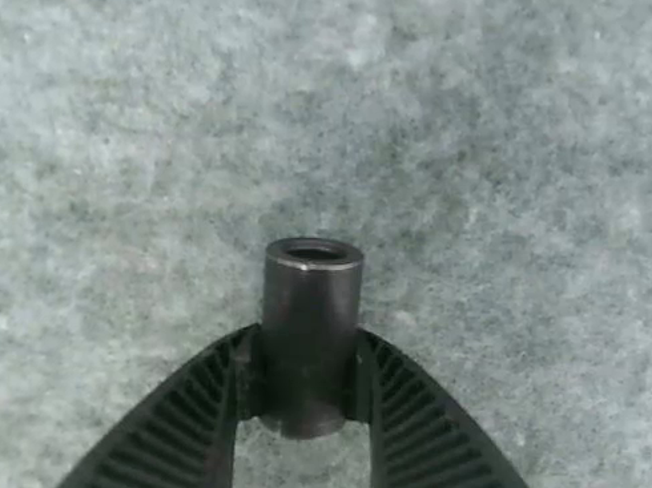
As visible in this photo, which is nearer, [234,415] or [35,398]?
[234,415]

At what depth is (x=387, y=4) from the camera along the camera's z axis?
125 mm

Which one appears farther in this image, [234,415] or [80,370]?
[80,370]

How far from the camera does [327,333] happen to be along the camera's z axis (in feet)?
0.369

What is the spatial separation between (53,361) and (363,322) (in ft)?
0.223

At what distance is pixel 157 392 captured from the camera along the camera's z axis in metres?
0.102

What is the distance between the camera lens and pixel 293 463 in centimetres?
13.7

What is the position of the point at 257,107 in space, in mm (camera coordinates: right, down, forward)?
(-14, -29, 127)

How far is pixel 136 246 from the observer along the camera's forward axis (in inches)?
5.13

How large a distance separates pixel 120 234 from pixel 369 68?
0.064 meters

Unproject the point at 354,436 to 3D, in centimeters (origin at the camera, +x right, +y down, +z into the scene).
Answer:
(0.7, 4.4, 13.7)

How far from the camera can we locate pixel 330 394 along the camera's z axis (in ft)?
0.381

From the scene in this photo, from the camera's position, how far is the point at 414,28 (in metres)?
0.126

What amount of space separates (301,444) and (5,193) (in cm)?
8.4

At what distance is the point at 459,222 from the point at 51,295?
0.295ft

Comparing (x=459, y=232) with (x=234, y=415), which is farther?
(x=459, y=232)

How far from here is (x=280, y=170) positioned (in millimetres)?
129

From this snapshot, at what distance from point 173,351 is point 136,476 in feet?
0.160

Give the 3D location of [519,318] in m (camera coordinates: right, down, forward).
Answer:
(0.044, 0.017, 0.135)

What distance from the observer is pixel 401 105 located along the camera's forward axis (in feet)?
0.420

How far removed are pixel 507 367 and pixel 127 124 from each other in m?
0.099
